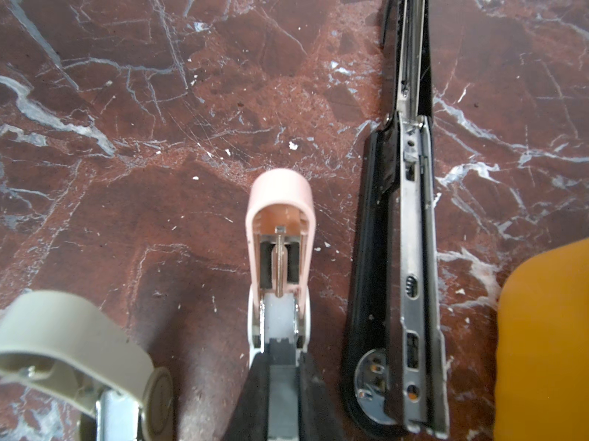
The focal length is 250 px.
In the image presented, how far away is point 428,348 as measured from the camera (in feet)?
0.34

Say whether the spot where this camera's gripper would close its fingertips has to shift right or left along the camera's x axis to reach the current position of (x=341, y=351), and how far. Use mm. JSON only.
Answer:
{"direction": "right", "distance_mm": 30}

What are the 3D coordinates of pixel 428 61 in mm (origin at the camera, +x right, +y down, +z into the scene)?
(80, -90, 156)

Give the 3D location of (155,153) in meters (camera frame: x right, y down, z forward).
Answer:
(-0.089, -0.041, 0.155)

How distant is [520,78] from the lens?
0.635ft

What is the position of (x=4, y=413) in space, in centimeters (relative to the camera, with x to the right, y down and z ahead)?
(-13.7, 8.5, 10.8)

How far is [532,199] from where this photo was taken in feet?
0.53

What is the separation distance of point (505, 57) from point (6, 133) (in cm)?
35.7

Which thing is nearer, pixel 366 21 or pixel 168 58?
pixel 168 58

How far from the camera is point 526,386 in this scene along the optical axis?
106mm

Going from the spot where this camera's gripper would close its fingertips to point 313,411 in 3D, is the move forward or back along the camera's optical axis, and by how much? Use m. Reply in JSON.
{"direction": "back", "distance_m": 0.029}

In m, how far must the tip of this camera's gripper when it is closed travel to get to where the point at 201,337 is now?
0.05

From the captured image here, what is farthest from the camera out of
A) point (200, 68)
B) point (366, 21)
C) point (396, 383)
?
point (366, 21)

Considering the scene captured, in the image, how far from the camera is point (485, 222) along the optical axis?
0.16 m

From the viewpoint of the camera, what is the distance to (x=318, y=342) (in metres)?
0.13

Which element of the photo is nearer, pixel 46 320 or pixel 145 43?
pixel 46 320

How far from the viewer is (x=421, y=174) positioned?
13.3 centimetres

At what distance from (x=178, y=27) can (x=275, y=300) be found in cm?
20.9

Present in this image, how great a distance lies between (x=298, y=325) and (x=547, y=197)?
174 millimetres

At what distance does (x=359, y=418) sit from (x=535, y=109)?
0.22 m

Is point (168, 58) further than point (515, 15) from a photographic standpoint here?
No

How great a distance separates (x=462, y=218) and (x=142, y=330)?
7.47 inches

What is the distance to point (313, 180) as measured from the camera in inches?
6.17

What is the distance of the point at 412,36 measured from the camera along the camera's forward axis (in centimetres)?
16.2

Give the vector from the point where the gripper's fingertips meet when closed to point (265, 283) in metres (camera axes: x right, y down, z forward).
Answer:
(-0.005, -0.027, 0.007)

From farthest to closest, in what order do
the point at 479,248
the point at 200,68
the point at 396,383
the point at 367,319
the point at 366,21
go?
the point at 366,21
the point at 200,68
the point at 479,248
the point at 367,319
the point at 396,383

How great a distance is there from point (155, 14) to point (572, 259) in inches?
11.55
